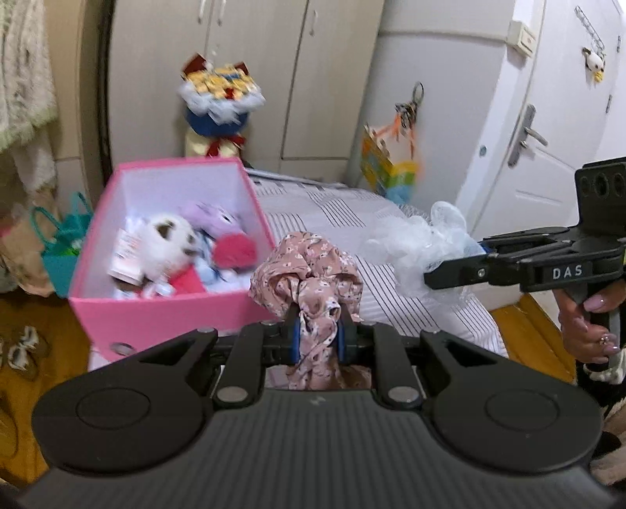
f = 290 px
The distance from the camera to the striped bed cover at x=337, y=212 is 0.597 m.
The picture puts the bouquet at x=219, y=102 at a depth of 0.713 m.
The distance from the camera to the lilac plush at x=213, y=217 is 0.412 m.
Between the scrunchie at x=313, y=274 and the wardrobe doors at x=250, y=59, the one that lies farther from the camera is the wardrobe doors.
The white plush toy at x=168, y=241 lies at roughly 0.306 m from the camera.
The z-distance from the camera to the pink box at x=157, y=313 is 0.216 m.
The depth of the point at x=134, y=278 is 0.308 m.
